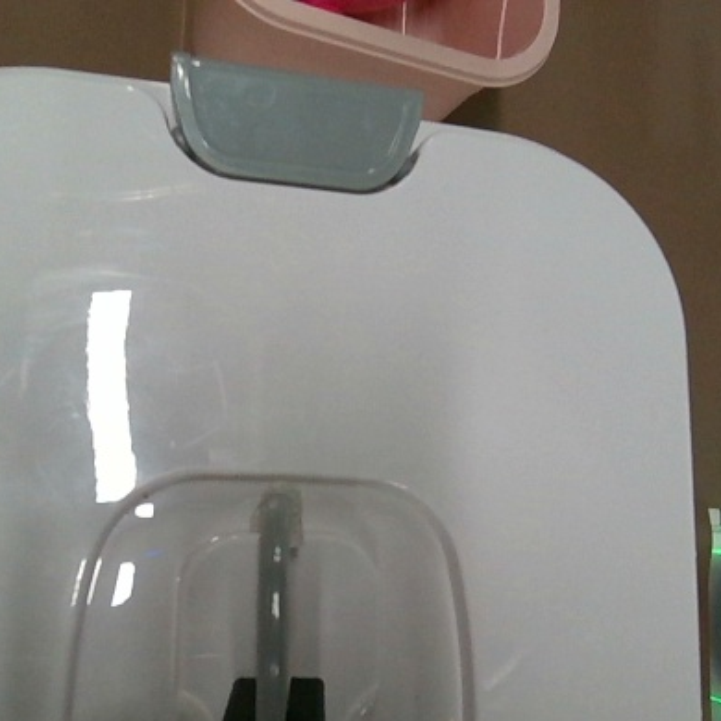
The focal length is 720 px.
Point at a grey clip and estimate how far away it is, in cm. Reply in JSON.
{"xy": [261, 124], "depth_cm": 18.0}
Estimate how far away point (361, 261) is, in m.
0.190
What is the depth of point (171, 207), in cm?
18.3
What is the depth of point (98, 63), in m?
0.481
